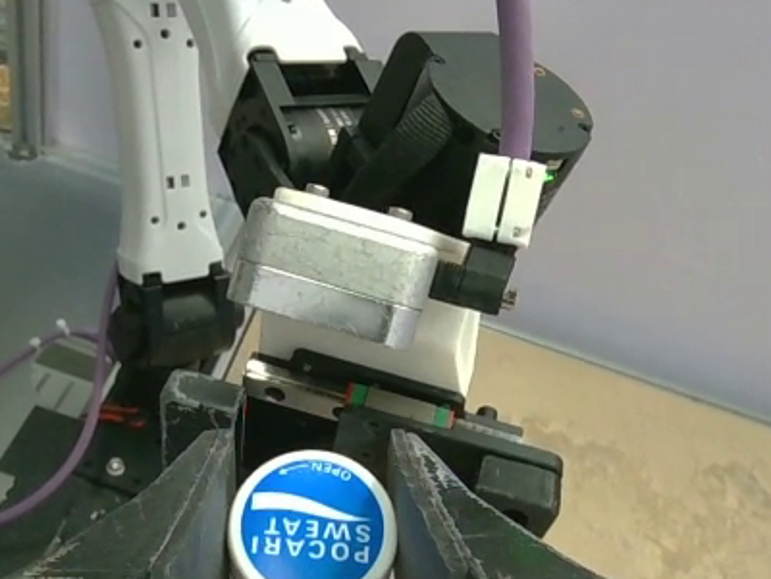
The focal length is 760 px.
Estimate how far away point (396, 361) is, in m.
0.20
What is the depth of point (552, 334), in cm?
86.5
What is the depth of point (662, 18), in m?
0.62
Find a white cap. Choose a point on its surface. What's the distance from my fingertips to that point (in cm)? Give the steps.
Where the fingertips would meet: at (314, 448), depth ≈ 14.9 cm
White cap: at (313, 523), depth ≈ 12.3 cm
Forward = object depth − fingertip depth = 12.3 − 14.9 = -2.6 cm
Right of the fingertips ≈ 0.0 cm
Down from the fingertips ≈ 0.9 cm
Total distance = √(forward² + right² + down²) = √((-2.6)² + 0.0² + 0.9²) = 2.8 cm
